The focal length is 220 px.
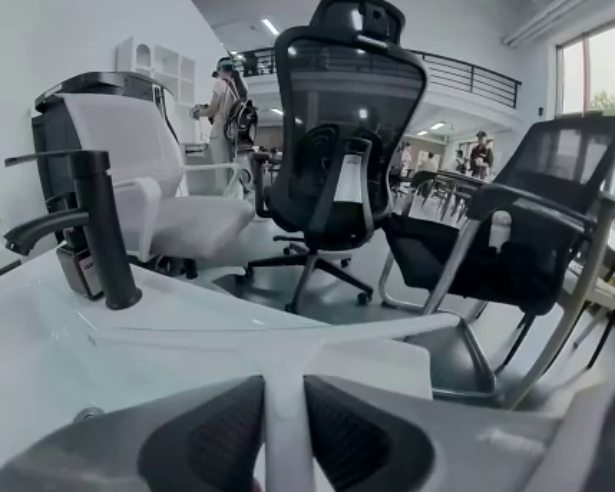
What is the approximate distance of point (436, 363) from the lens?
0.745 m

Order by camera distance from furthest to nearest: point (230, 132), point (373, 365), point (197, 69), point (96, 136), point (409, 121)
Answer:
1. point (197, 69)
2. point (230, 132)
3. point (409, 121)
4. point (96, 136)
5. point (373, 365)

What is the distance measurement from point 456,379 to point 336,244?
0.706 meters

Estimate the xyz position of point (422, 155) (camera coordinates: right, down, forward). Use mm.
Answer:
(2590, -2032, 4544)

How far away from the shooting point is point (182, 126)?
2138 millimetres

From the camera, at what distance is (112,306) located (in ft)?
0.609

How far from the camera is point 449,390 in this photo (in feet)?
2.078

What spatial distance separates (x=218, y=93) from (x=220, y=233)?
169.4 centimetres

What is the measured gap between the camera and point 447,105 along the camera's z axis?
393.4 cm

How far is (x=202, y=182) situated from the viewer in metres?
2.108

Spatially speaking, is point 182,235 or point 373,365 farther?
point 182,235

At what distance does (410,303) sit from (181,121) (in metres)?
2.840

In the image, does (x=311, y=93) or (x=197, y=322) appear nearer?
(x=197, y=322)

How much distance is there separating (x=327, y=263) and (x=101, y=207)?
37.66 inches

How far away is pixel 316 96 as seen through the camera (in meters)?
0.603

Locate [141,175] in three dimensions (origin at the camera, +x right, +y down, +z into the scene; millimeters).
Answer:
(-602, -275, 646)

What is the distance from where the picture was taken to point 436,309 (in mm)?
470

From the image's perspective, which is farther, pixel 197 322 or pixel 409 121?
pixel 409 121

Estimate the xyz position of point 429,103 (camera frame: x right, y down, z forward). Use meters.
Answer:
(2.683, -3.063, 4.065)

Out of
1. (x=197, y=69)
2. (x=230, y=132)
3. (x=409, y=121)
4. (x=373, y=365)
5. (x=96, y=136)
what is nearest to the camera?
(x=373, y=365)

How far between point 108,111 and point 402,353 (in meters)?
0.998

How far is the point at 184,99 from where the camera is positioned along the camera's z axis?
2.053 m

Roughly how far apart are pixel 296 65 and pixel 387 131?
365mm
